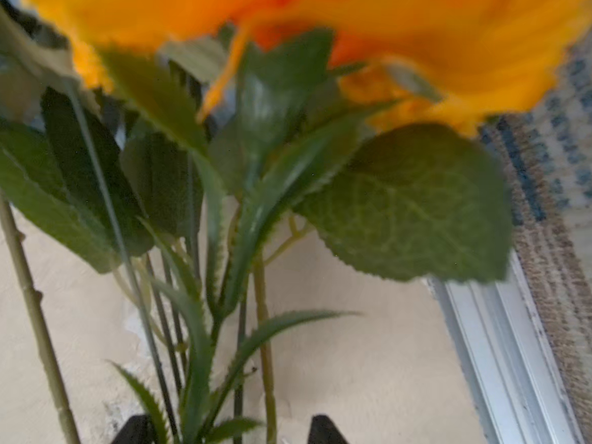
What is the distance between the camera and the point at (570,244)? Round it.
17cm
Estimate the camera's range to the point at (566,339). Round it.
19cm
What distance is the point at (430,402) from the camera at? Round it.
14cm
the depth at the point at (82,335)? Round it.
13cm
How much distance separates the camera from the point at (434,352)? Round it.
15cm
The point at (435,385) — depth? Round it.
14cm
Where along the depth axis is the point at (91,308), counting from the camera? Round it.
13cm
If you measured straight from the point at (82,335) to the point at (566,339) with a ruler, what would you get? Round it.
22cm
